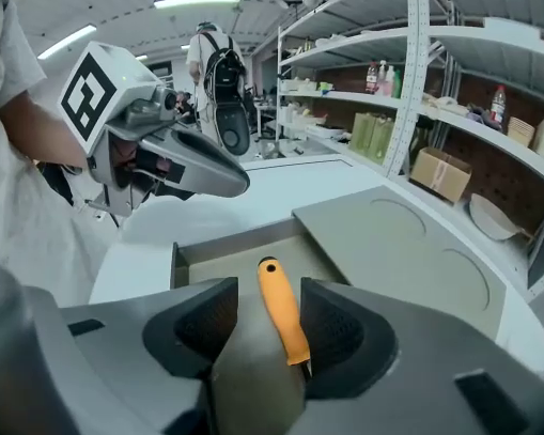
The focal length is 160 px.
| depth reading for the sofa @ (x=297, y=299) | sofa not found |
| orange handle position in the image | (x=282, y=326) |
